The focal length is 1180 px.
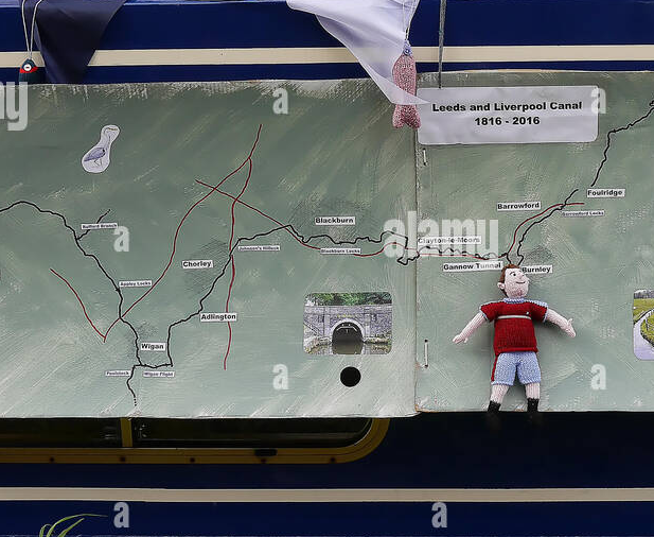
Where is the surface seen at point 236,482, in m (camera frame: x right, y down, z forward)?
(-0.27, 0.64, 3.57)

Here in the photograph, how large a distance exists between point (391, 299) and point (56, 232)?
38.3 inches

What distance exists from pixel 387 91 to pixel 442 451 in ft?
3.53

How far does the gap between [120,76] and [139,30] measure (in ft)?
0.46

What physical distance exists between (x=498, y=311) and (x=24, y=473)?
152 centimetres

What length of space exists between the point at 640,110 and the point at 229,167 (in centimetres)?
115

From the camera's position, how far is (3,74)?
135 inches

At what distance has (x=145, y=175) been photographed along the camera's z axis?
3.41m

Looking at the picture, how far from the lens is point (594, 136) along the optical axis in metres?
3.22

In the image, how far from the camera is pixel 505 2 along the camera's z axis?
10.4 ft

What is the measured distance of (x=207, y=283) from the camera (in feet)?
11.3

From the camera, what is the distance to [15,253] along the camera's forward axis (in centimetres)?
349

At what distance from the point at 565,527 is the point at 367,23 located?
1575mm

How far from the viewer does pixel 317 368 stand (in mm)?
3381

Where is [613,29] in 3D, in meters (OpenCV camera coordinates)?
(0.78, -0.65, 3.18)

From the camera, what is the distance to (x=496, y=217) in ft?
10.8

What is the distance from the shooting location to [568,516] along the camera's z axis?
136 inches

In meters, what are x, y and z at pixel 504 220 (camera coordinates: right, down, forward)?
(0.49, -0.14, 3.28)
